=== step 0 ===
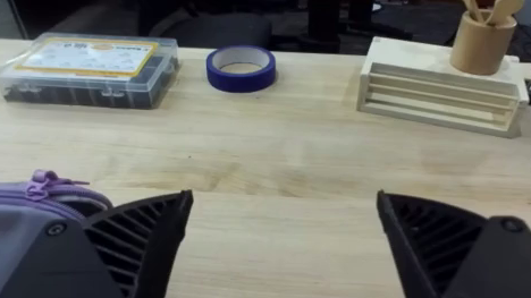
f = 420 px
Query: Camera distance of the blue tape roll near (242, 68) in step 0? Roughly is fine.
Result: 59 centimeters
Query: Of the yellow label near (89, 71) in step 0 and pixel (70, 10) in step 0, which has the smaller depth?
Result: the yellow label near (89, 71) in step 0
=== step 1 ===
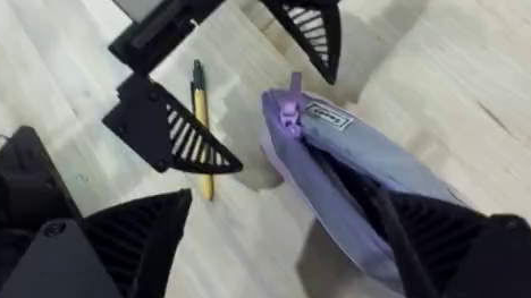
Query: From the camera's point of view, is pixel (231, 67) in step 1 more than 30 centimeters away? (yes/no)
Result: yes
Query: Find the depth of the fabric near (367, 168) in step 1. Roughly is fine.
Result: 29 centimeters
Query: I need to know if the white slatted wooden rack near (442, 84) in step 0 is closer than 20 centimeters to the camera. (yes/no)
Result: no
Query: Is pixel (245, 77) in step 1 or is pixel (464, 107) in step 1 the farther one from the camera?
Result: pixel (245, 77) in step 1
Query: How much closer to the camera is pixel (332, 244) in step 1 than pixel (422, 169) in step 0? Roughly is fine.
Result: 7 centimeters
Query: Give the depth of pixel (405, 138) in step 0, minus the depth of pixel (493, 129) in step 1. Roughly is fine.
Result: 15 centimeters
